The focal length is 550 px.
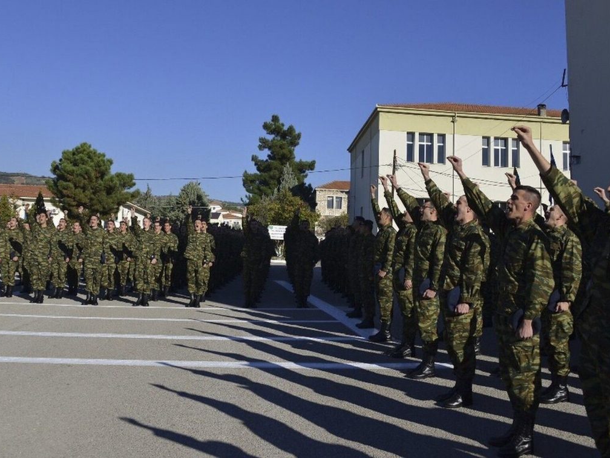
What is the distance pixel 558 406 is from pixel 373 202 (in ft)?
14.1

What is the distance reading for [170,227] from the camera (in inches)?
567

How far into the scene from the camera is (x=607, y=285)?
3201mm

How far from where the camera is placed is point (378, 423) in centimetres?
487

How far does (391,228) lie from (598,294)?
577 centimetres

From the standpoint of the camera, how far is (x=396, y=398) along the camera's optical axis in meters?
5.64

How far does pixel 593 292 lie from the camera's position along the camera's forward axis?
10.9 feet

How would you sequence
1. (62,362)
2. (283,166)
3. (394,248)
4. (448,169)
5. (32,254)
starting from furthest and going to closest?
(283,166) → (448,169) → (32,254) → (394,248) → (62,362)

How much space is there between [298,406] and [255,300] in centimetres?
869

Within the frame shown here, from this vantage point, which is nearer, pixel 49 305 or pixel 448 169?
pixel 49 305

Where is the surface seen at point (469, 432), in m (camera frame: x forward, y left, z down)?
(4.67, -1.39, 1.72)

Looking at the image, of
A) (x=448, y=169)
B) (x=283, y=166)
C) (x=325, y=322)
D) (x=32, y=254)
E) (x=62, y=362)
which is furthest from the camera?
(x=283, y=166)

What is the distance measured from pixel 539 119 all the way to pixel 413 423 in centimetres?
3575

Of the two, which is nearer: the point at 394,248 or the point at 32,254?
the point at 394,248

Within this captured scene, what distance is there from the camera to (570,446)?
4.37 m

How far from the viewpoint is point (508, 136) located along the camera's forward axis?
36.4 meters

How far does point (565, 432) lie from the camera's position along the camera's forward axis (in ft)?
15.4

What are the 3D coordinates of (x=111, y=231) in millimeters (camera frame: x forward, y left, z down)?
(13638, 4812, 67)

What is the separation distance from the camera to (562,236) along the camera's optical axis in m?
5.50

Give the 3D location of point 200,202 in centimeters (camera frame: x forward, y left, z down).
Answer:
(6101, 1159, -292)

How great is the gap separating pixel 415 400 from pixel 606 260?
292 centimetres

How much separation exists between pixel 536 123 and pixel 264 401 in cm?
3575

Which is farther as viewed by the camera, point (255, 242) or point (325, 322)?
point (255, 242)
